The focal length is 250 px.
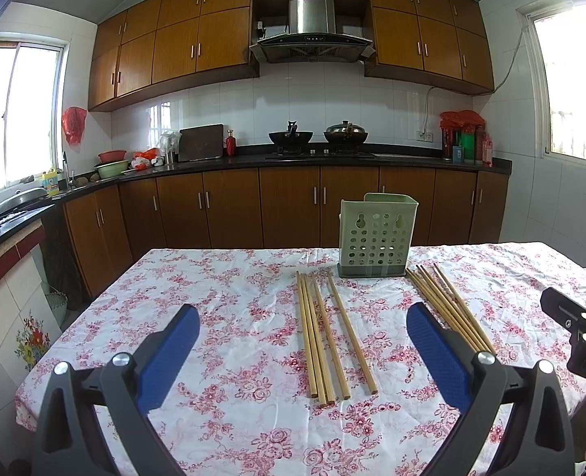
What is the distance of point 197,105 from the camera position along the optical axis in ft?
6.280

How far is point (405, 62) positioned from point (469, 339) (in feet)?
6.280

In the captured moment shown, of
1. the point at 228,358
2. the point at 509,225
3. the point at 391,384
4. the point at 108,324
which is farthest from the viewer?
the point at 509,225

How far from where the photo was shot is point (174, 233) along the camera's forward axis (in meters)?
1.707

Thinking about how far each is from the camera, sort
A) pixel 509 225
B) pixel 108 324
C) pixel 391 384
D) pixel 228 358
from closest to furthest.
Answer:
pixel 391 384
pixel 228 358
pixel 108 324
pixel 509 225

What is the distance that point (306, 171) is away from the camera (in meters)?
1.524

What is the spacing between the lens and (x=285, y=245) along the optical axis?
5.605ft

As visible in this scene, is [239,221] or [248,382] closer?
[248,382]

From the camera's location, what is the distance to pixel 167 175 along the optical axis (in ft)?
5.114

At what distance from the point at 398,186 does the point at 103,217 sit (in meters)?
2.089

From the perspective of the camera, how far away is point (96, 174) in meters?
1.803

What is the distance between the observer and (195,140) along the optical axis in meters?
1.954

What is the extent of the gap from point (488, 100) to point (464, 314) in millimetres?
2332

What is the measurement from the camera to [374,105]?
6.074 feet

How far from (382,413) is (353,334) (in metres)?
0.123

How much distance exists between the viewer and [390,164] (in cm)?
148.2

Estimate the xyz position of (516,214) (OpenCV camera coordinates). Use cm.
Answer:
(174.4, -18.6, 138.0)

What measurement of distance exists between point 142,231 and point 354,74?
2162 mm

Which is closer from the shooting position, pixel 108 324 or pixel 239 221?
pixel 108 324

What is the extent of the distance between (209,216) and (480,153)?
88.03 inches

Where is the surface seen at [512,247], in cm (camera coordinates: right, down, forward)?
(64.5, 2.9, 52.9)

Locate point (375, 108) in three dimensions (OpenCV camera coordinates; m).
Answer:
(0.697, -1.114, 1.860)
